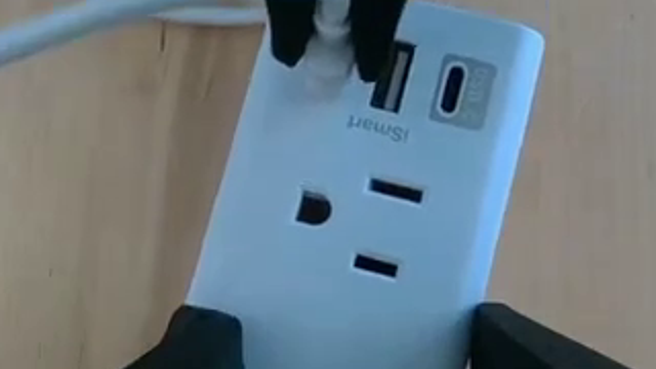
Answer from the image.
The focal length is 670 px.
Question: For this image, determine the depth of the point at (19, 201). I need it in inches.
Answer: 5.4in

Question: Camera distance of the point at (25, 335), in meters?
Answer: 0.134m

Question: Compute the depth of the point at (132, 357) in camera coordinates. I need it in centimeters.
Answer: 13.3cm

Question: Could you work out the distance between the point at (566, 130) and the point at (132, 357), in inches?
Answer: 3.9in

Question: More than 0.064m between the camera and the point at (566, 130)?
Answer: yes

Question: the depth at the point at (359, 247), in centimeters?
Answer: 9.8cm

